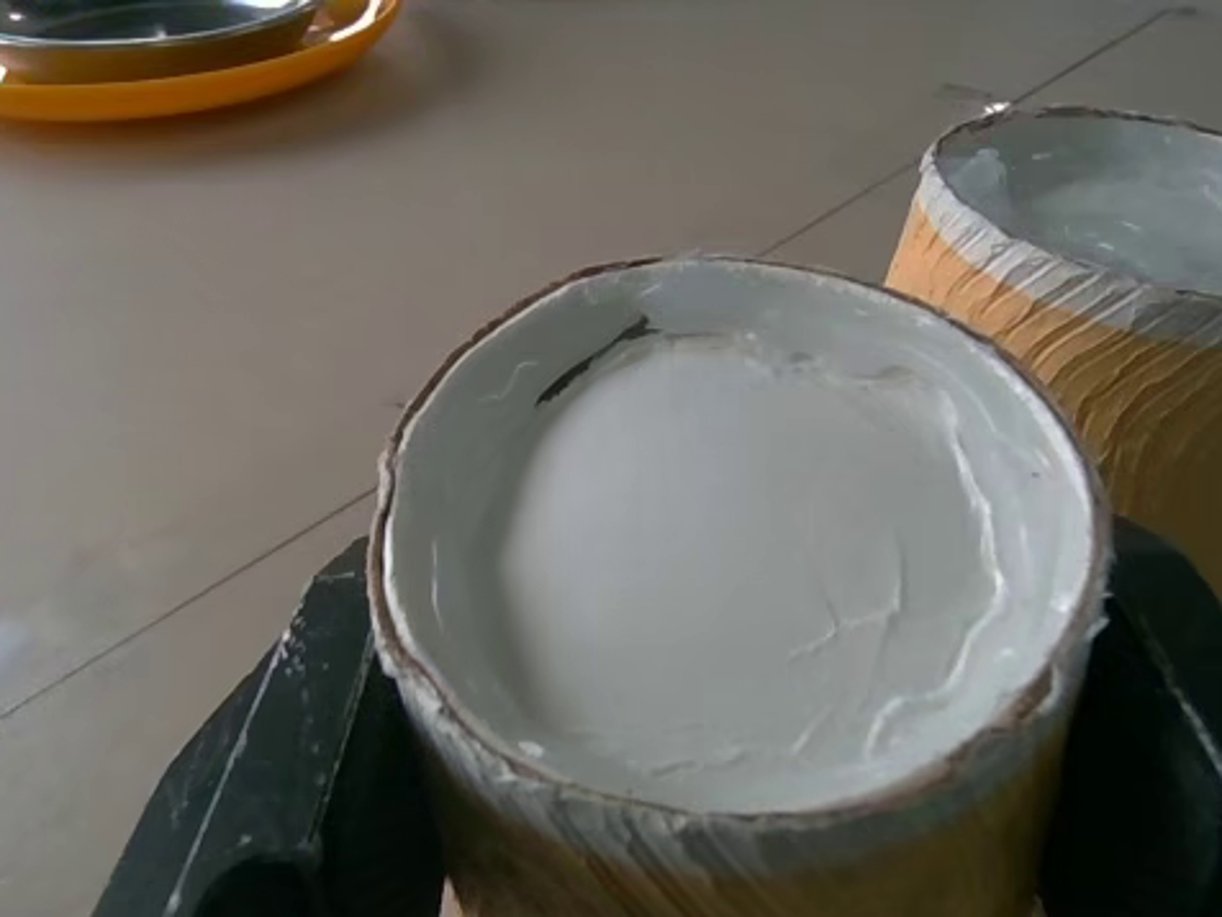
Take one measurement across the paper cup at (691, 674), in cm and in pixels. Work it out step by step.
True size ≈ 4.4 cm
Edge pixels: (394, 674), (1079, 674)
Size in the image = 1079 - 394 = 685 px
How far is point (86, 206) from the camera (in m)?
0.301
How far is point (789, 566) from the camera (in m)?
0.074
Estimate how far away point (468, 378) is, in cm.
8.3
